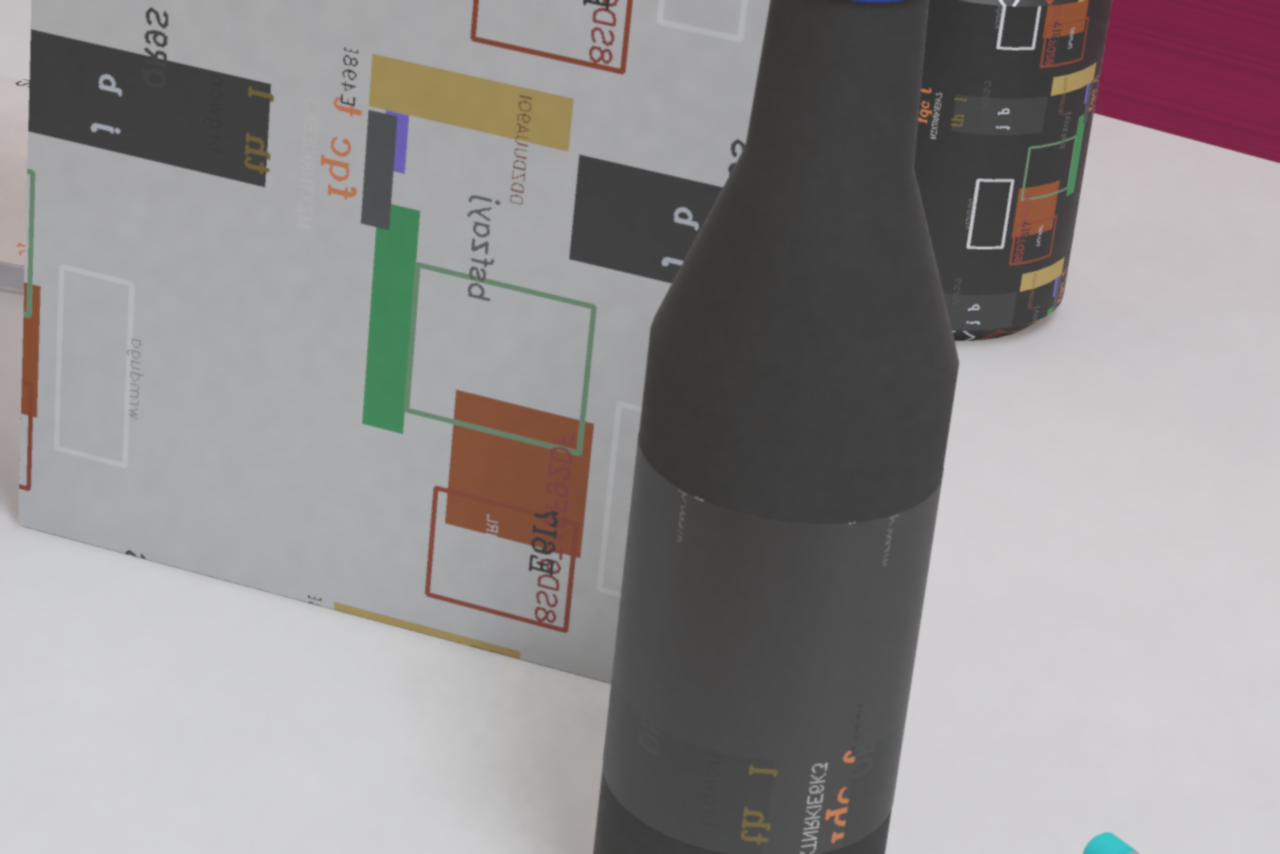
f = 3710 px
Input: For this image, determine the depth of the spot at (70, 507).
A) 0.418 m B) 1.915 m C) 0.895 m
Output: C
Input: Find the depth of the spot at (600, 129).
A) 0.425 m B) 0.806 m C) 1.529 m
Output: B
Input: What's the distance between the spot at (70, 507) and the spot at (24, 56)?
A) 2.180 m B) 1.147 m C) 0.603 m D) 0.317 m
Output: D
Input: From the camera's point of view, which is nearer: the spot at (24, 56) or the spot at (1007, 63)?
A) the spot at (24, 56) B) the spot at (1007, 63)
Output: B
Input: The spot at (856, 581) is how far from the camera?
A) 0.707 m B) 1.201 m C) 0.416 m
Output: A
Input: depth from camera for the spot at (542, 245)
A) 0.822 m B) 0.204 m C) 0.324 m D) 0.516 m
Output: A
